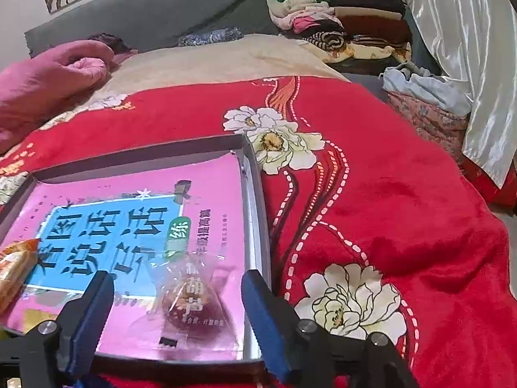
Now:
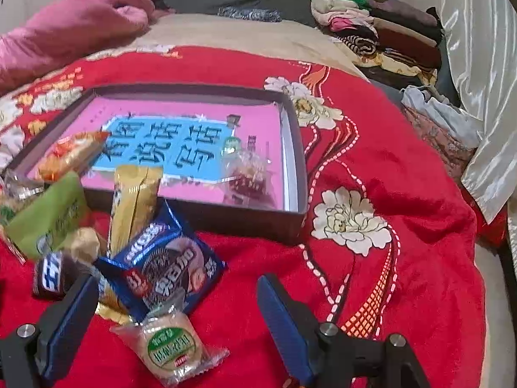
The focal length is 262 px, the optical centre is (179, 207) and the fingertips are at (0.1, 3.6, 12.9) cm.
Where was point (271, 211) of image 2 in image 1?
[212, 363]
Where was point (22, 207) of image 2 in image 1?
out of view
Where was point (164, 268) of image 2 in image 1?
out of view
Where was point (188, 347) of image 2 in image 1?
out of view
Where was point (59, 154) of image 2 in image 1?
out of view
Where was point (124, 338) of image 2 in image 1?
out of view
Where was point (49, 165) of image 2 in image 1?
out of view
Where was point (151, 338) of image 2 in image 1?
out of view
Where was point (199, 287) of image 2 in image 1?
out of view
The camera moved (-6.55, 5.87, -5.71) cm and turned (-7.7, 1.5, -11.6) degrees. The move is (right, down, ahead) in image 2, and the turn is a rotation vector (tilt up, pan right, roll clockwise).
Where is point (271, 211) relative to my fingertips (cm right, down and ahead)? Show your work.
Same point in image 1: (212, 363)
Lens distortion: too large to triangulate
Depth by eye: about 17.5 cm
Right of the camera: about 6.4 cm
Down from the camera: about 0.3 cm
Offset = (right, down, depth) - fingertips = (6.4, 0.3, 17.5) - (0.1, 3.6, 12.9) = (6.3, -3.3, 4.6) cm
Between the fingers? no
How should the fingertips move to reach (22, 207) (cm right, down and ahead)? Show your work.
Same point in image 1: out of view, so can't triangulate
Depth by eye: about 19.6 cm
Right of the camera: about -13.5 cm
Down from the camera: about 0.0 cm
Offset = (right, down, depth) - fingertips = (-13.5, 0.0, 19.6) - (0.1, 3.6, 12.9) = (-13.6, -3.6, 6.7) cm
Between the fingers? no
